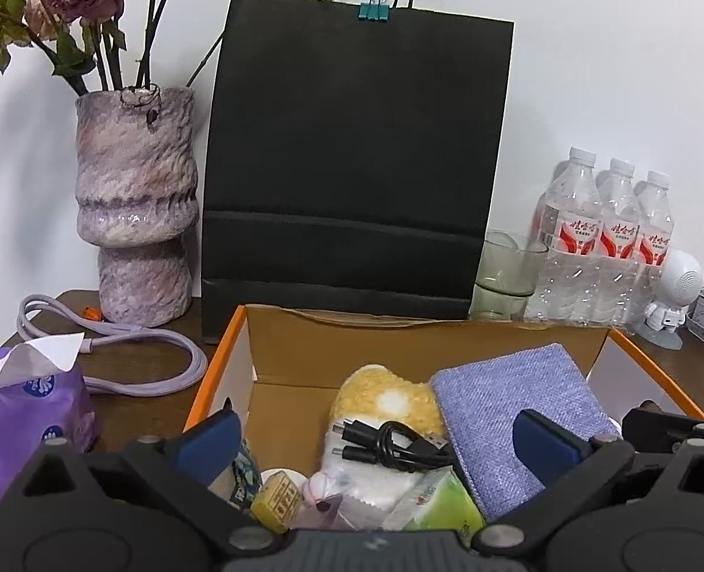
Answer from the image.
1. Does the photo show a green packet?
yep
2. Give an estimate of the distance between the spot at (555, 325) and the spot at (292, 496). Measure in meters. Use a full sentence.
Measured point to point, the spot at (555, 325) and the spot at (292, 496) are 0.260 m apart.
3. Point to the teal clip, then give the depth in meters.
(374, 11), 0.321 m
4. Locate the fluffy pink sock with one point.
I can't see the fluffy pink sock here.
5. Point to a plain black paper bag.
(352, 164)
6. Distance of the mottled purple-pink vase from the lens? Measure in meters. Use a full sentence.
The estimated depth of the mottled purple-pink vase from the camera is 0.348 m.
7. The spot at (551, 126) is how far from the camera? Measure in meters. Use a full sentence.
Measured from the camera, the spot at (551, 126) is 0.447 m away.
